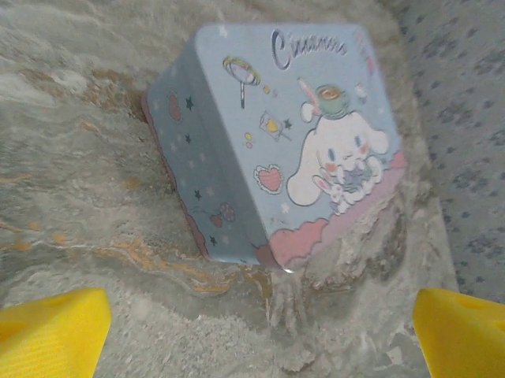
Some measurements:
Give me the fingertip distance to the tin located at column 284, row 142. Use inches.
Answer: 3.8 inches away.
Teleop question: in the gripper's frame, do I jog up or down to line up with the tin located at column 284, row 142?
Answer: Move the gripper up.
